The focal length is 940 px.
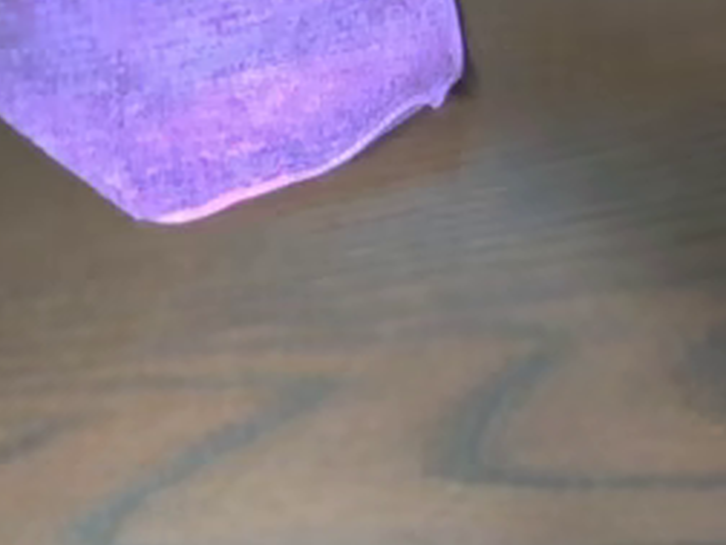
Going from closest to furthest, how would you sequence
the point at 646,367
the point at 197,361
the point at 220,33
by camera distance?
1. the point at 646,367
2. the point at 197,361
3. the point at 220,33

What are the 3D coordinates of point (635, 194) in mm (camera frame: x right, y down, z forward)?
(100, -29, 349)

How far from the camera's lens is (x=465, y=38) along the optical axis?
1.246 ft

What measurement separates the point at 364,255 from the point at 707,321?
12.5cm

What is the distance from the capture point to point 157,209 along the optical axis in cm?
37.6

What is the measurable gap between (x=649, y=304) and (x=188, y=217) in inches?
7.10

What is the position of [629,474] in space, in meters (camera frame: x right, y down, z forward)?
(0.090, 0.068, 0.323)

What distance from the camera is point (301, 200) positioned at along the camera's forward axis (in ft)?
1.23

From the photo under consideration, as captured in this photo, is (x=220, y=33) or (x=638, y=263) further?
(x=220, y=33)

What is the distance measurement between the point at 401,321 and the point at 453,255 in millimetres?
32

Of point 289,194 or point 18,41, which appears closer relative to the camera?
point 289,194

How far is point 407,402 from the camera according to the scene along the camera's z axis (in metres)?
0.34

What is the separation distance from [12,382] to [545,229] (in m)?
0.22

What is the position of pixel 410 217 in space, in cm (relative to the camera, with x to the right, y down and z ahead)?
(1.8, -2.1, 36.3)

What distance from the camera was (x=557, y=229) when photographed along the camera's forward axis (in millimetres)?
351

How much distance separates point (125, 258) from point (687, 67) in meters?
0.23

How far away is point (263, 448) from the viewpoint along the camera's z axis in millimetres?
349

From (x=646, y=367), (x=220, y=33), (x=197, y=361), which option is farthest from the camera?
(x=220, y=33)

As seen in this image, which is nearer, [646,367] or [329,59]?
[646,367]

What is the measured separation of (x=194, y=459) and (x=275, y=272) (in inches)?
3.06

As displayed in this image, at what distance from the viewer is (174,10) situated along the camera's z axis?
0.40 m

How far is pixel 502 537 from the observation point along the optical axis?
325mm

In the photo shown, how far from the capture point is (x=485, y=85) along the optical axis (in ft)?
1.22
